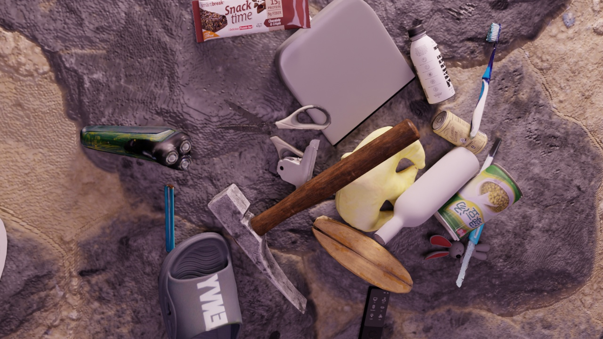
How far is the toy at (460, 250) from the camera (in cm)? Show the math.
Edge pixels: (430, 243), (489, 247)
Actual size parallel to the image plane ≈ 9.8 cm
Apparent size = √((489 - 430)² + (247 - 243)²) = 59 px
Focal length ≈ 430 px
Distance = focal length × actual size / apparent size = 430 × 9.8 / 59 = 71.4 cm
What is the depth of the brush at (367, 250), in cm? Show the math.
Edge pixels: (313, 222), (411, 289)
Actual size parallel to the image plane ≈ 18.6 cm
Apparent size = √((411 - 313)² + (289 - 222)²) = 119 px
Distance = focal length × actual size / apparent size = 430 × 18.6 / 119 = 67.2 cm
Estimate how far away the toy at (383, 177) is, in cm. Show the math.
Edge pixels: (418, 139), (360, 230)
Actual size parallel to the image plane ≈ 16.1 cm
Apparent size = √((418 - 360)² + (230 - 139)²) = 108 px
Distance = focal length × actual size / apparent size = 430 × 16.1 / 108 = 64.1 cm
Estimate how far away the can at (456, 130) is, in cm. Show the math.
Edge pixels: (434, 117), (483, 148)
Actual size parallel to the image plane ≈ 9.0 cm
Apparent size = √((483 - 434)² + (148 - 117)²) = 58 px
Distance = focal length × actual size / apparent size = 430 × 9.0 / 58 = 66.7 cm
